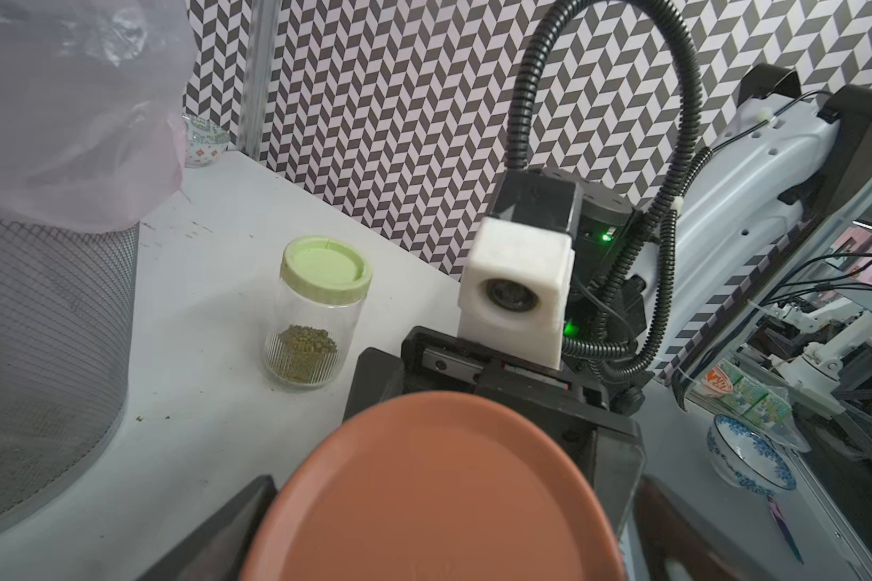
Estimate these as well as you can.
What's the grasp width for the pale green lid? 7.8 cm
